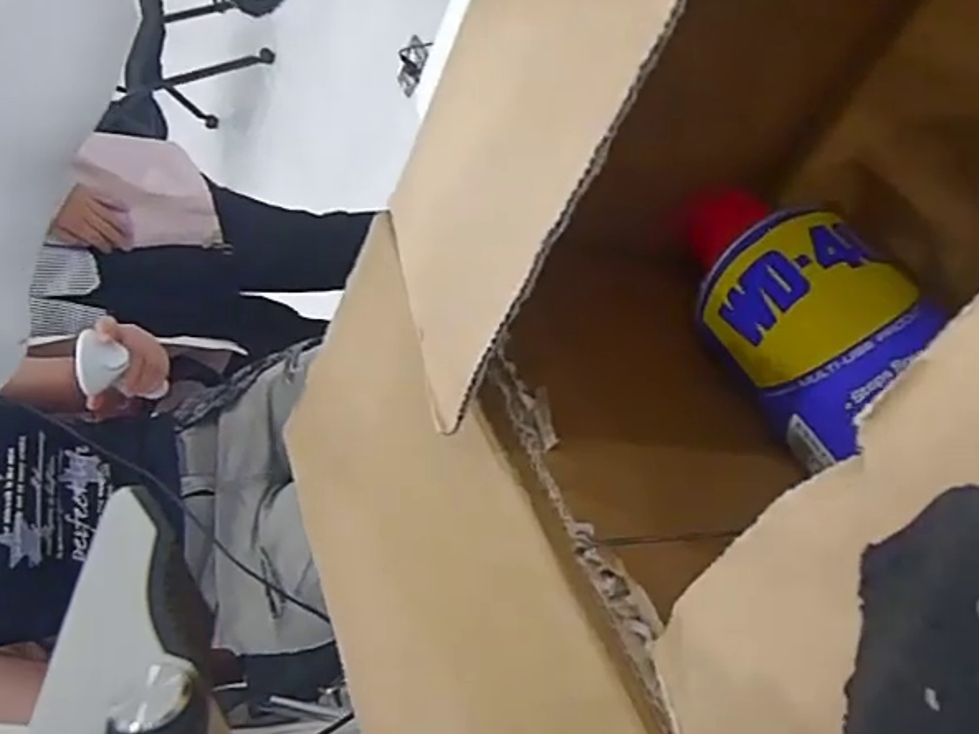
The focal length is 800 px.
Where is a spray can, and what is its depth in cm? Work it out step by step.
Pixel: (799, 309)
Endpoints: (729, 366), (864, 244)
Span in pixels = √((864 - 729)² + (366 - 244)²) = 182 px
True span ≈ 5.9 cm
Distance from the camera = focal length × true span / span in pixels = 800 × 5.9 / 182 = 25.9 cm
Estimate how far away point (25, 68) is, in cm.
33.1
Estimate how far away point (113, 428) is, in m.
0.908
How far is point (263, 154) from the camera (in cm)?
292.5
